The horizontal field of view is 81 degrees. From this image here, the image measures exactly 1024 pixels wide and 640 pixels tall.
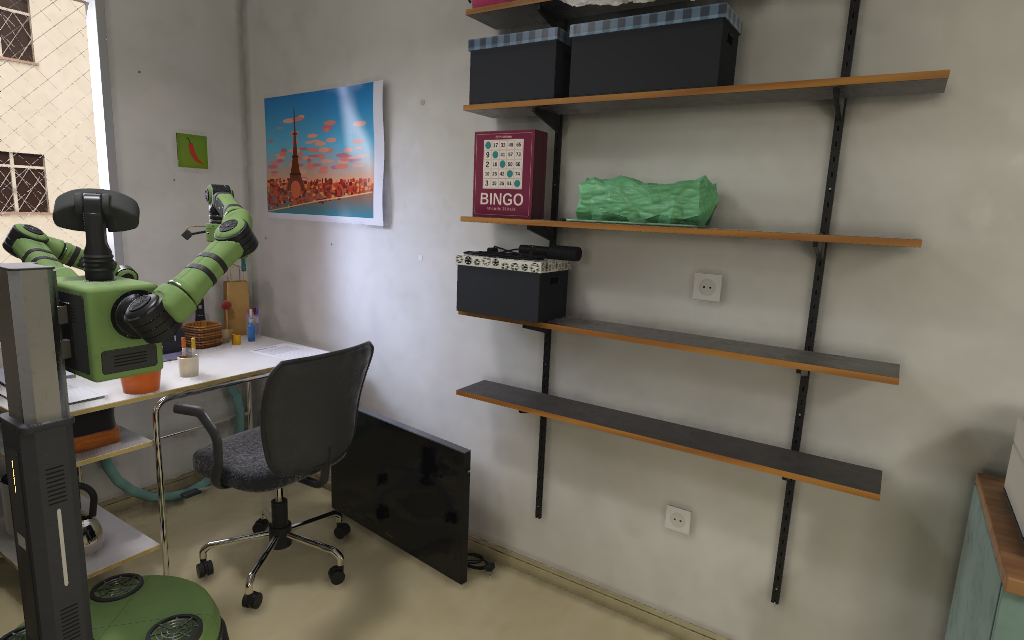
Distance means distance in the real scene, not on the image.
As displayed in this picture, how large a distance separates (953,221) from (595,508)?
139.5 centimetres

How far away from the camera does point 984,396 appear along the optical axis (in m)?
1.502

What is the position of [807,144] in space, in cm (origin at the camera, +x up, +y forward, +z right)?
(48.2, 164.3, 81.2)

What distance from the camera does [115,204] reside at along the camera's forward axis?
4.894ft

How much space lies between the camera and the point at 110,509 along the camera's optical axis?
2668mm

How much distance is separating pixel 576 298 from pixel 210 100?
2.032 m

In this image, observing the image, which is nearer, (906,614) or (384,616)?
(906,614)

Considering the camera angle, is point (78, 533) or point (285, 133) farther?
point (285, 133)

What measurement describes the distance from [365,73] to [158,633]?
2101mm

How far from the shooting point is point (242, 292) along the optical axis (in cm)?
297.0

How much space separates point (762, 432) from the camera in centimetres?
180.8

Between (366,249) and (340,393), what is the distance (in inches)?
30.34

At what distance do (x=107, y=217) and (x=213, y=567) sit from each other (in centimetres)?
141.7

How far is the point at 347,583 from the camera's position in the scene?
2254 mm

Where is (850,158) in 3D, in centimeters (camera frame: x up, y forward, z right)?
(43.0, 159.2, 90.1)

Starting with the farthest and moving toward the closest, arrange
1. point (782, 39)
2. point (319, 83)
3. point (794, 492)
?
point (319, 83) → point (794, 492) → point (782, 39)

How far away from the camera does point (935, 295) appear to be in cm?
153.0

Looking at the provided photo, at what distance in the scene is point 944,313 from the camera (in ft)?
5.002

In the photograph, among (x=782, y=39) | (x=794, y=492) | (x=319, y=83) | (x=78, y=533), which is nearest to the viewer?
(x=78, y=533)

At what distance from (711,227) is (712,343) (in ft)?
1.167

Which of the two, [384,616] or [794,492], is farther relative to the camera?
[384,616]

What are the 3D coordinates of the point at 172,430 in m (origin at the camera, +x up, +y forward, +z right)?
(-0.530, 2.869, -1.628)

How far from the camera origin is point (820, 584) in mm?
1774
